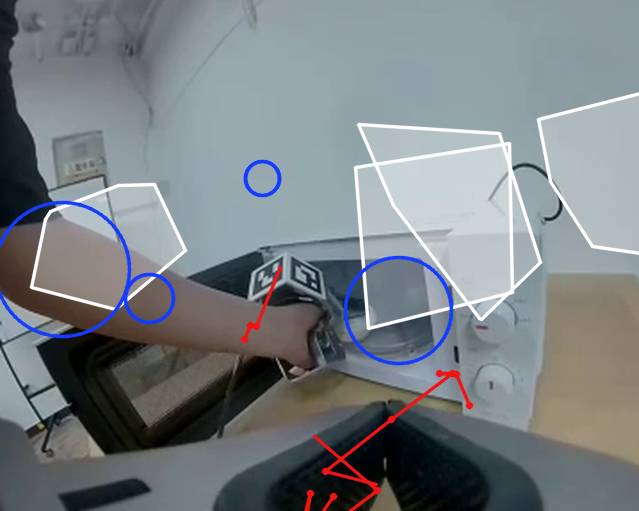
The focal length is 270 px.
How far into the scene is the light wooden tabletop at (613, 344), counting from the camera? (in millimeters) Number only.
237
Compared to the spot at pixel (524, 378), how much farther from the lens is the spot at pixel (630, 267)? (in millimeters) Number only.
202
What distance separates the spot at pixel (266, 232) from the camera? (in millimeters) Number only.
1361
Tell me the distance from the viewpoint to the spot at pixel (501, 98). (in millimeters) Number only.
529
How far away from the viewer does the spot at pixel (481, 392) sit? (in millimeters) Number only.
202
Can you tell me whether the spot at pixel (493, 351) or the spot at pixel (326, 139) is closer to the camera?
spot at pixel (493, 351)
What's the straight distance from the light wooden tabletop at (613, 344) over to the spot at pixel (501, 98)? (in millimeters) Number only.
624
